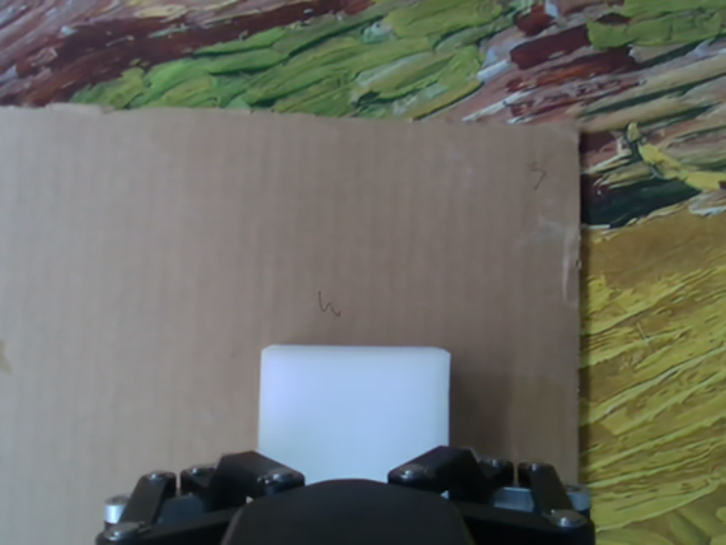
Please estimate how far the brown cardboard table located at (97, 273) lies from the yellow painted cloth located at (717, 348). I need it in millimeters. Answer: 260 millimeters
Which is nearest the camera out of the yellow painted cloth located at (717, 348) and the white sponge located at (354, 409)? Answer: the white sponge
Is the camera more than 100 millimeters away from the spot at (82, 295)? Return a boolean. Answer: true
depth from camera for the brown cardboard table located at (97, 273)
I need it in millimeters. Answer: 283 millimeters
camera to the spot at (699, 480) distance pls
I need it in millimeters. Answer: 285 millimeters
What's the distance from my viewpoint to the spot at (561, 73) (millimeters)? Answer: 294 millimeters
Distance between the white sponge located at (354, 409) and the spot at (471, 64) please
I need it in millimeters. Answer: 155 millimeters
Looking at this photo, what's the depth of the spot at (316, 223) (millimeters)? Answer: 285 millimeters
